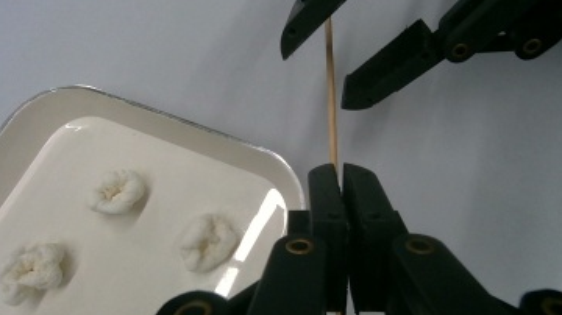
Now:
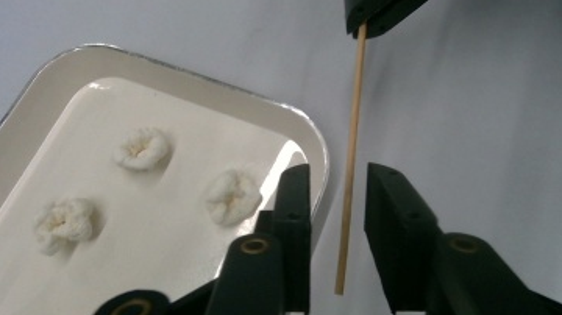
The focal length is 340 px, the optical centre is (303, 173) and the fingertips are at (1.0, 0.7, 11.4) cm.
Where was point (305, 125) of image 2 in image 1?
[281, 168]
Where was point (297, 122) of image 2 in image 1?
[274, 165]
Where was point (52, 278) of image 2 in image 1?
out of view
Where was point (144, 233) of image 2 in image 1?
[116, 280]
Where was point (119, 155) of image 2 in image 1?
[93, 198]
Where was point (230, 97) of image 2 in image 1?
[208, 139]
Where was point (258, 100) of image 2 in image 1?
[235, 143]
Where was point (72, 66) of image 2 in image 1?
[49, 107]
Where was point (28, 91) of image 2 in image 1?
[2, 133]
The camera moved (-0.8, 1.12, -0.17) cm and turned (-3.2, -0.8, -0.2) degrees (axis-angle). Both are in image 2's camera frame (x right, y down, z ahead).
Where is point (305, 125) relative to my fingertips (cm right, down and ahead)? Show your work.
Match in image 1: (281, 168)
Lens distortion: small
With the camera's turn undone = (281, 168) rotated by (3.2, 0.8, 0.2) degrees = (286, 149)
Parallax in y = 149 - 125 = 24 px
Pixels from centre = 149 - 173 = -24 px
Depth = (focal length × move down - pixels from centre × move ahead) / parallax = (340 × 1.12 - (-24) × (-0.17)) / 24 = (380.8 - 4.08) / 24 = 376.72 / 24 = 15.7 cm
Right of the camera = (x - centre x) × depth / focal length = (305 - 303) × 15.7 / 340 = 0.1 cm
Down from the camera = (y - centre y) × depth / focal length = (125 - 173) × 15.7 / 340 = -2.2 cm
From the fingertips = (right, down, depth) - fingertips = (0.1, -2.2, 15.7) - (1.0, 0.7, 11.4) = (-0.9, -2.9, 4.3) cm
If I closed now, would that point be between the fingertips? no
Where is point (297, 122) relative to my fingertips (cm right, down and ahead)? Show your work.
Match in image 1: (274, 165)
Lens distortion: small
With the camera's turn undone = (274, 165) rotated by (3.2, 0.8, 0.2) degrees = (279, 146)
Parallax in y = 146 - 122 = 24 px
Pixels from centre = 146 - 173 = -27 px
Depth = (focal length × move down - pixels from centre × move ahead) / parallax = (340 × 1.12 - (-27) × (-0.17)) / 24 = (380.8 - 4.59) / 24 = 376.21 / 24 = 15.7 cm
Right of the camera = (x - centre x) × depth / focal length = (297 - 303) × 15.7 / 340 = -0.3 cm
Down from the camera = (y - centre y) × depth / focal length = (122 - 173) × 15.7 / 340 = -2.4 cm
From the fingertips = (right, down, depth) - fingertips = (-0.3, -2.4, 15.7) - (1.0, 0.7, 11.4) = (-1.3, -3.1, 4.3) cm
If I closed now, would that point be between the fingertips? no
